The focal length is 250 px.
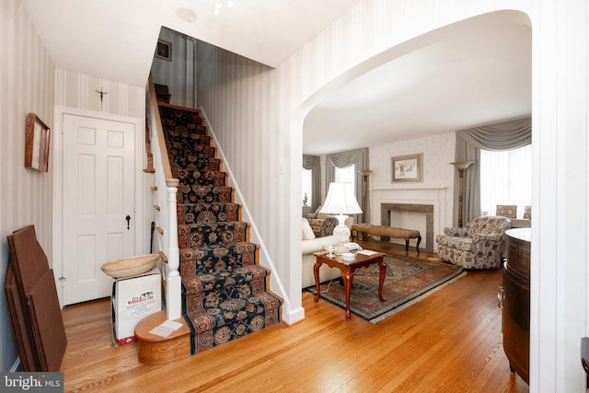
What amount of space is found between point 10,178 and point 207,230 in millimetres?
1554

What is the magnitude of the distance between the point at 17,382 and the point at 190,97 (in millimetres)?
5245

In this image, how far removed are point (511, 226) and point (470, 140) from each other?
5.90ft

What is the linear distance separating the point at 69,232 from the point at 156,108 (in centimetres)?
175

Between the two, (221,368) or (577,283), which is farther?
(221,368)

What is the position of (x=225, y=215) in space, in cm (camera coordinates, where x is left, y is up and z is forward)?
(88, -25, 325)

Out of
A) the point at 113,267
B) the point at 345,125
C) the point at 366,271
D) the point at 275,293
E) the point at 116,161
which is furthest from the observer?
the point at 345,125

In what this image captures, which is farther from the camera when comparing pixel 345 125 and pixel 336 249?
pixel 345 125

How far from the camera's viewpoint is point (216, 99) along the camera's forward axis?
13.8 feet

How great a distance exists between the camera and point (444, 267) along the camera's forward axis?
437cm

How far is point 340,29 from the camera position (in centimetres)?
199

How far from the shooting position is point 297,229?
8.24ft

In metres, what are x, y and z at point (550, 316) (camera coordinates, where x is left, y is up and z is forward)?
(-1.04, -0.49, 1.03)

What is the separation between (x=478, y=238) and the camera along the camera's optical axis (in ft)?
13.6

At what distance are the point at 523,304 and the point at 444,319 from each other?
1295mm

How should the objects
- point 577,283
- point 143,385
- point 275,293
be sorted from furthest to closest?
point 275,293 → point 143,385 → point 577,283

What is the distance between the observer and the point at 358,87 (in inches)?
128

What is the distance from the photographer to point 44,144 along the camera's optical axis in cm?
227

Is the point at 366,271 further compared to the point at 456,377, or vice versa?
the point at 366,271

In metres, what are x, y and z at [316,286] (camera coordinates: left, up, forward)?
(-0.28, -1.16, 3.24)

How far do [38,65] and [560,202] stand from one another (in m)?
3.66

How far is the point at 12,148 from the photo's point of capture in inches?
66.9

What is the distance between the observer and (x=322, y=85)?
2148 mm
